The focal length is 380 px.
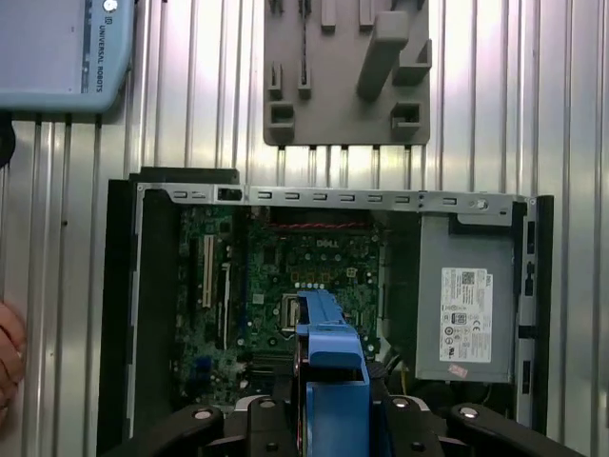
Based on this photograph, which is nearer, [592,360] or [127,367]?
[127,367]

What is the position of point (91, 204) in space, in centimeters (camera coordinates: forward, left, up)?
(48.7, 27.5, 3.9)

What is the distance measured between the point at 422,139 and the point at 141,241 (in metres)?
0.347

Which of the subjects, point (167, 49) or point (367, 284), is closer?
point (367, 284)

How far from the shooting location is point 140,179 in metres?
0.319

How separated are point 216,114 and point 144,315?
275 mm

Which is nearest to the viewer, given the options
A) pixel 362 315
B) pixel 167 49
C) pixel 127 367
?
pixel 127 367

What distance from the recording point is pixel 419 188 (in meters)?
0.473

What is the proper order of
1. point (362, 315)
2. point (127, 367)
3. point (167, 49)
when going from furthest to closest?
1. point (167, 49)
2. point (362, 315)
3. point (127, 367)

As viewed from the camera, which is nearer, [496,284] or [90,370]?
[496,284]

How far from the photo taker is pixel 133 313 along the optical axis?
0.307m

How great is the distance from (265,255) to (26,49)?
1.280ft

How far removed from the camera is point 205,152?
0.482m

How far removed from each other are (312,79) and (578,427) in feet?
1.768

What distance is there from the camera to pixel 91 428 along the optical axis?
0.479 metres

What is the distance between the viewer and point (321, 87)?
1.550 feet

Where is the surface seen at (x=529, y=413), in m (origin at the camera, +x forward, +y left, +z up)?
(0.300, -0.183, -0.145)

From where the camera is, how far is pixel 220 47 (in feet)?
1.595

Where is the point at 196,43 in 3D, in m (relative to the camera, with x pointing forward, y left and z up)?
(0.487, 0.138, 0.248)

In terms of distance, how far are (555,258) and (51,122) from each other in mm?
666

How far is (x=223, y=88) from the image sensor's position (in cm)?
48.6

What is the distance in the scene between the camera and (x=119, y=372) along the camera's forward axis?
303 mm

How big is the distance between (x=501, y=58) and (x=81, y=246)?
592 mm
